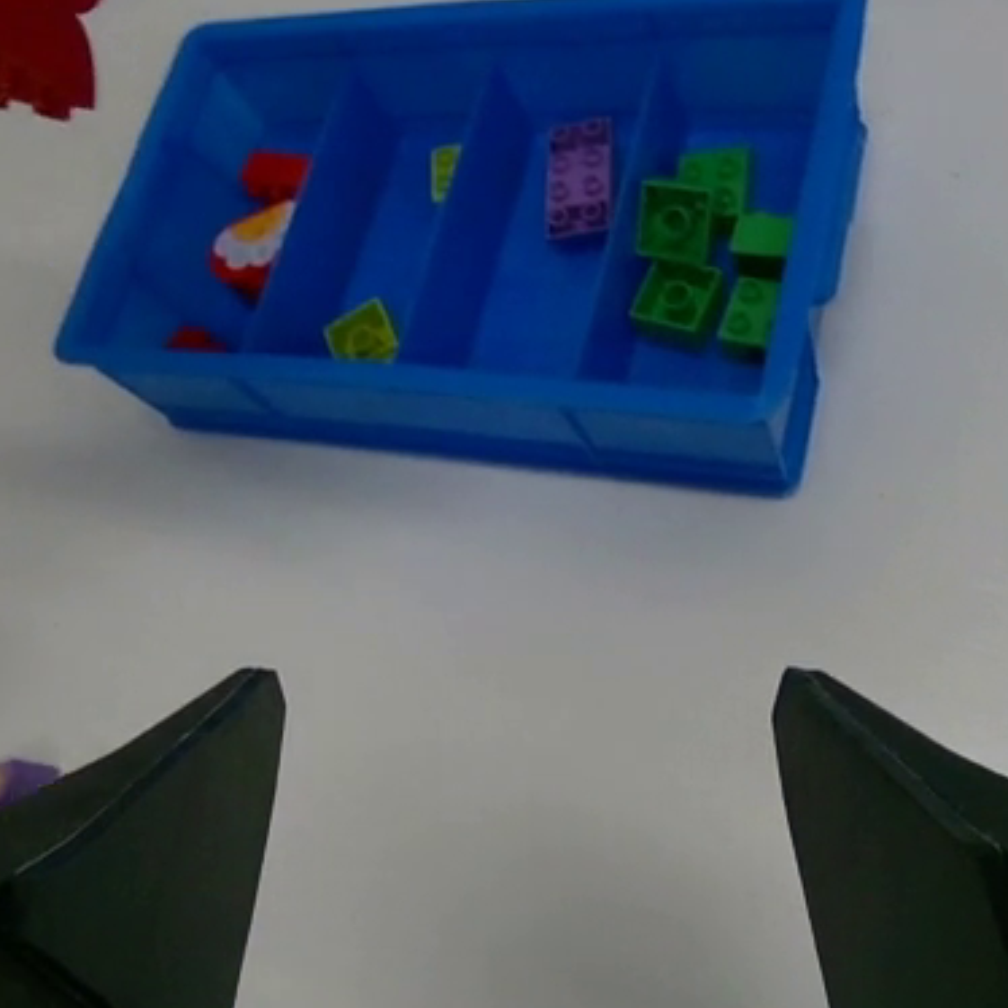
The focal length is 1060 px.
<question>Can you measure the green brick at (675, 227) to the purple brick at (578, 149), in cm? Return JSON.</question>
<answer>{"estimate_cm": 7.9}</answer>
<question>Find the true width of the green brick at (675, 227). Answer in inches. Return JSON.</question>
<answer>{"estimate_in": 1.3}</answer>
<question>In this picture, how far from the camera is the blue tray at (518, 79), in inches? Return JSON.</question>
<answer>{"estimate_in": 20.1}</answer>
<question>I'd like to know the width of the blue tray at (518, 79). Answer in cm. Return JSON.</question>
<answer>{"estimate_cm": 20.4}</answer>
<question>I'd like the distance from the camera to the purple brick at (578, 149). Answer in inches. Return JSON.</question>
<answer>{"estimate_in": 20.1}</answer>
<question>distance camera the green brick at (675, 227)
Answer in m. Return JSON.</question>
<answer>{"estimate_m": 0.466}</answer>
